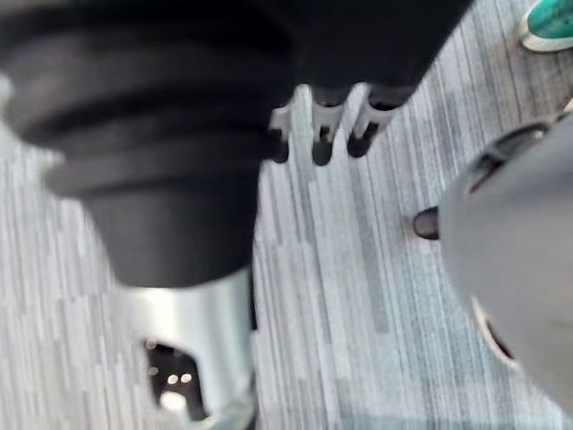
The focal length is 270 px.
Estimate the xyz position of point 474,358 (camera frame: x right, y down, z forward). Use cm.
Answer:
(35.2, 24.0, 48.0)

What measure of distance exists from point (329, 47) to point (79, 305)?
1.078 m

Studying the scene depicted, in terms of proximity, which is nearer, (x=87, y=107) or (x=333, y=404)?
(x=87, y=107)

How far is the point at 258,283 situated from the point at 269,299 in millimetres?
46

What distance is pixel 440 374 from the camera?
1.647 feet

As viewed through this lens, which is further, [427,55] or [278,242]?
[278,242]

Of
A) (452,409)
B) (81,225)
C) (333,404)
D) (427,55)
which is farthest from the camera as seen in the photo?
(81,225)

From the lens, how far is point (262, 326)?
0.644m

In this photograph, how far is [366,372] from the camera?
55.2cm

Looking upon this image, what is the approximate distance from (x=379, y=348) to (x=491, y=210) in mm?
454

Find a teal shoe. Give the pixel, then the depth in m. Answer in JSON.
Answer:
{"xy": [551, 21], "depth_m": 0.400}

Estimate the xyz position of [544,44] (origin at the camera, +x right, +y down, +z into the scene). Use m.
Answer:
(0.447, -0.303, 0.435)

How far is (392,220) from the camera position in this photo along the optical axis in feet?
1.754

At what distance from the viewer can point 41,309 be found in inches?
37.14

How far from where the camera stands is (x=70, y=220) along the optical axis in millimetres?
885

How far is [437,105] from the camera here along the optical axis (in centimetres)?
50.5

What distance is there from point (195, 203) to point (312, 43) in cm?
4.9

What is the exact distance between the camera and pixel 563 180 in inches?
4.83
